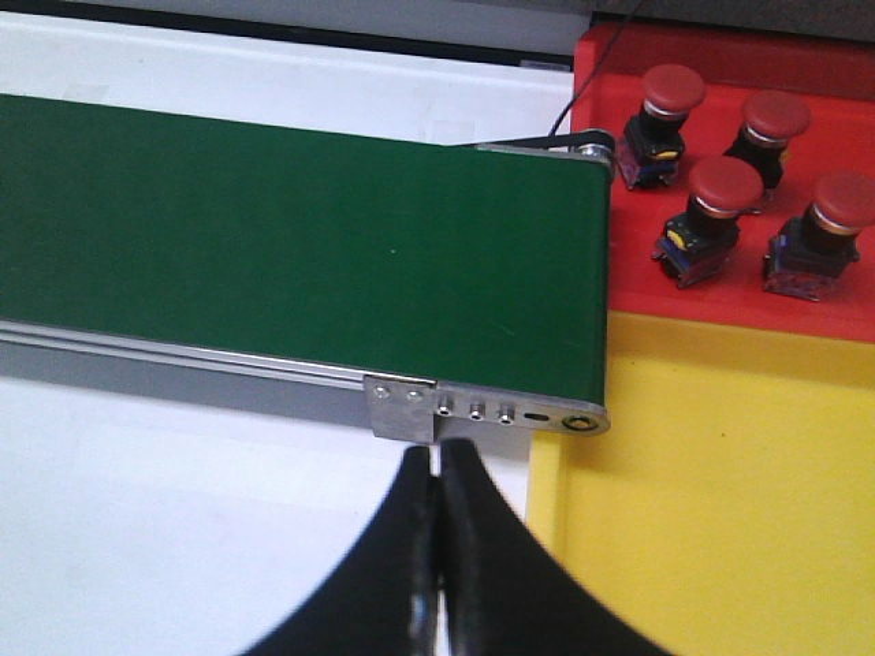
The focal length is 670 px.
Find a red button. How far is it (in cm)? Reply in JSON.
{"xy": [673, 85], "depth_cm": 39.9}
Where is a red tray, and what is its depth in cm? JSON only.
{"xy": [830, 74], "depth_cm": 48.8}
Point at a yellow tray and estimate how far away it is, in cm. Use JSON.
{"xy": [715, 518], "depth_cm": 33.9}
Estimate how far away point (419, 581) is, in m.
0.074
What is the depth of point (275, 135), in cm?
38.8
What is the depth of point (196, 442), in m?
0.365
